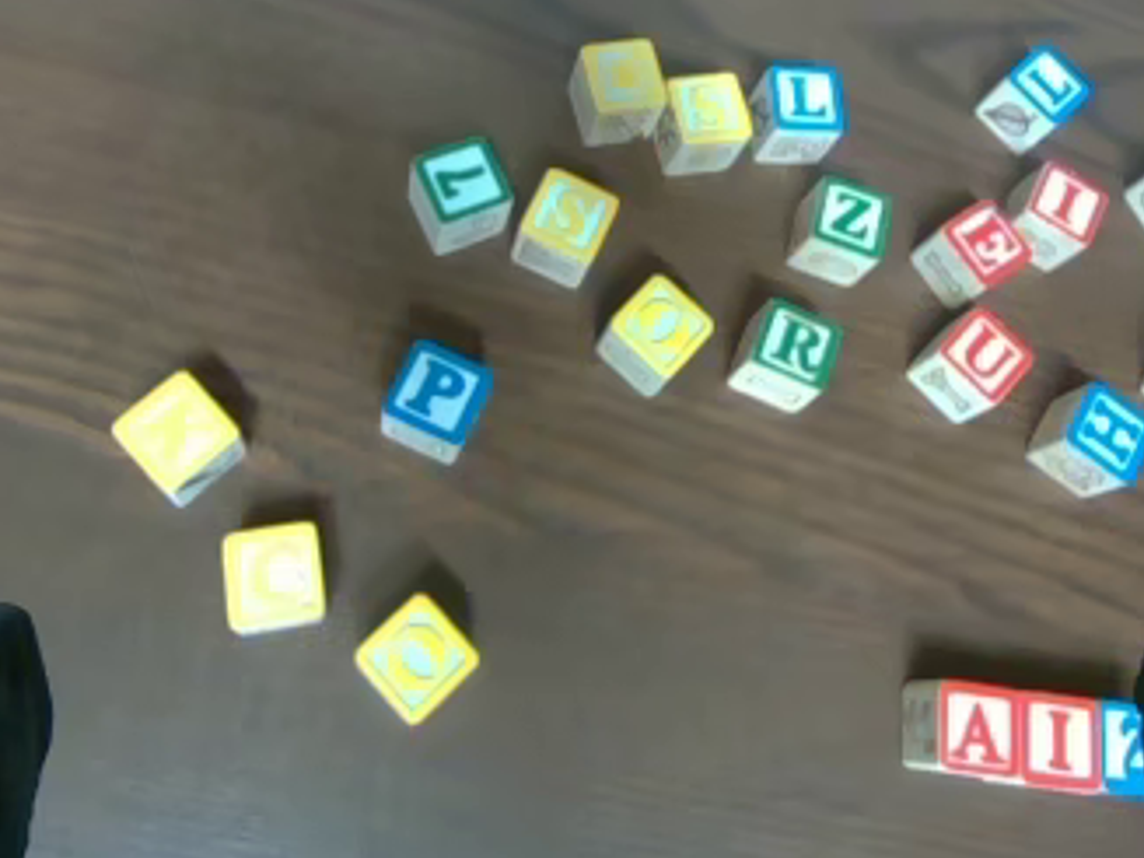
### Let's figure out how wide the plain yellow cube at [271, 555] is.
3.0 centimetres.

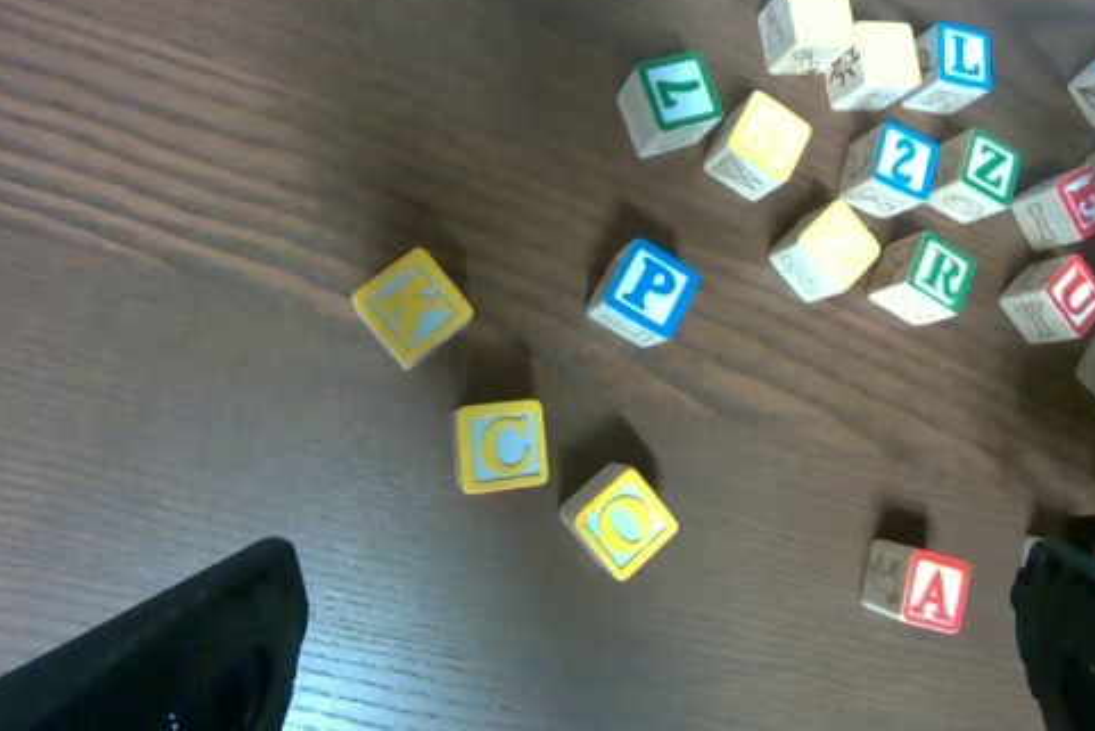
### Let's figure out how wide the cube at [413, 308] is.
3.1 centimetres.

